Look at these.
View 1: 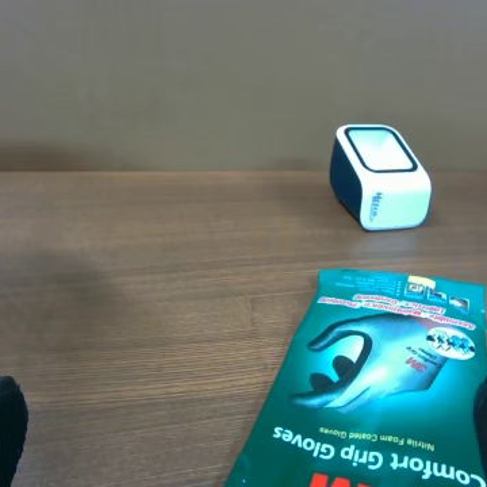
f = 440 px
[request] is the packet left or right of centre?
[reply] right
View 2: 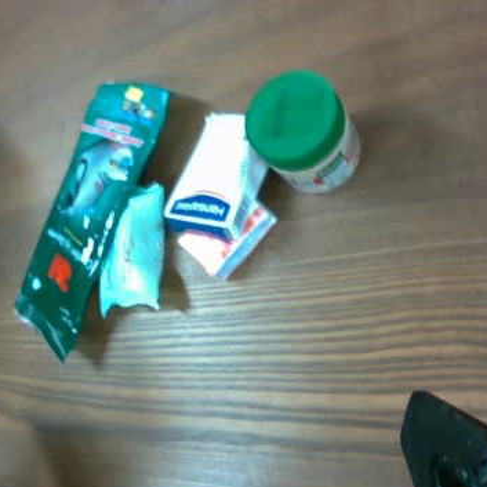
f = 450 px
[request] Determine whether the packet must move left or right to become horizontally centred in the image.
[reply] right
